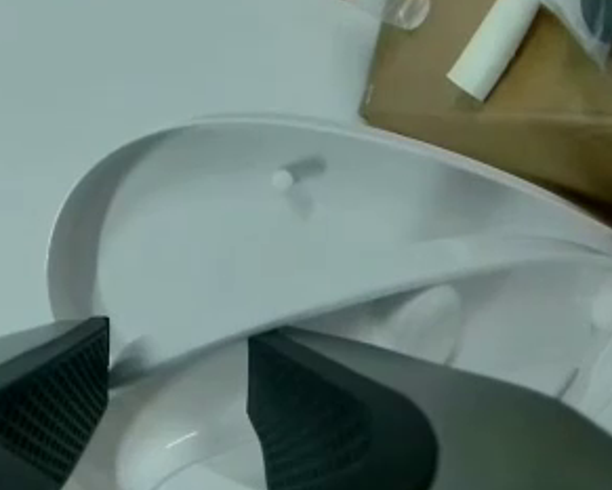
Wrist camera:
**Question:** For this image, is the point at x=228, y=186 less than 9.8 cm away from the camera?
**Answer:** no

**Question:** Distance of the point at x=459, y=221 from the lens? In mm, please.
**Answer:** approximately 253 mm

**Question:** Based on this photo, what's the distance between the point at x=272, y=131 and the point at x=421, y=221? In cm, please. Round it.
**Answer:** approximately 14 cm

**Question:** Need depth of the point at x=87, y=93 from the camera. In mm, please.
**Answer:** approximately 352 mm

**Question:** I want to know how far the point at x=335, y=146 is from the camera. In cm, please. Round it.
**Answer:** approximately 21 cm

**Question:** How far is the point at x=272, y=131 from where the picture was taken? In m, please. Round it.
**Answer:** approximately 0.20 m

